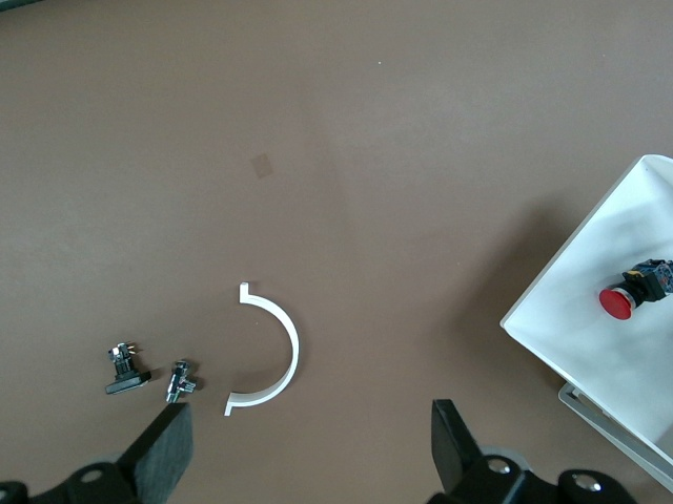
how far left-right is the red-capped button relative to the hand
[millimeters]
right: 316 millimetres
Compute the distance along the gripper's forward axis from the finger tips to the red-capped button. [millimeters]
285 millimetres
